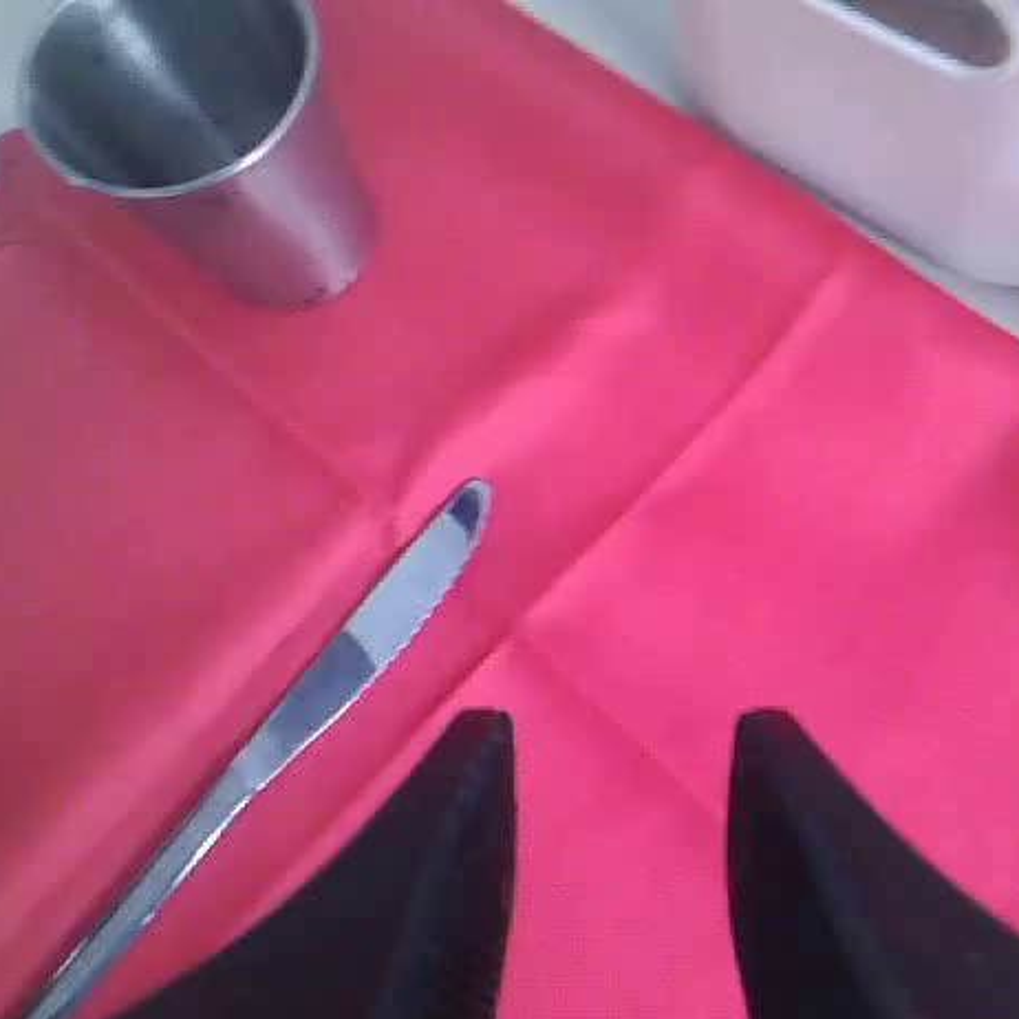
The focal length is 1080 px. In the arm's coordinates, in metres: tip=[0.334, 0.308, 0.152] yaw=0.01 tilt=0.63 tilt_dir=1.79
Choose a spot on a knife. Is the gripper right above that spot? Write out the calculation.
Knife: pixel (393, 612)
Going straight down, the gripper lands at: (702, 781)
Error right in the picture ≈ -0.085 m
Error up in the picture ≈ 0.044 m
Picture right, in the arm's axes = (cos(yaw), sin(yaw)) = (cos(0.01), sin(0.01)) = (1.000, 0.010)
Picture up, in the arm's axes = (-sin(yaw), cos(yaw)) = (-0.010, 1.000)
Move = error right · picture right + error up · picture up = -0.085 · (1.000, 0.010) + 0.044 · (-0.010, 1.000) = (-0.085, 0.043) m
New position = tip + move = (0.334, 0.308) + (-0.085, 0.043) = (0.249, 0.351) m
Length of the move = √((-0.085)² + 0.043²) = 0.095 m
Lined up (within 0.02 m)? 0.095 ≥ 0.02, so no
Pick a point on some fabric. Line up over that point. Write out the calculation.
Fabric: pixel (790, 486)
Going straight down, the gripper lands at: (702, 781)
Error right in the picture ≈ 0.025 m
Error up in the picture ≈ 0.079 m
Picture right, in the arm's axes = (cos(yaw), sin(yaw)) = (cos(0.01), sin(0.01)) = (1.000, 0.010)
Picture up, in the arm's axes = (-sin(yaw), cos(yaw)) = (-0.010, 1.000)
Move = error right · picture right + error up · picture up = 0.025 · (1.000, 0.010) + 0.079 · (-0.010, 1.000) = (0.024, 0.079) m
New position = tip + move = (0.334, 0.308) + (0.024, 0.079) = (0.358, 0.387) m
Length of the move = √(0.024² + 0.079²) = 0.083 m
Lined up to begin with (within 0.02 m)? 0.083 ≥ 0.02, so no
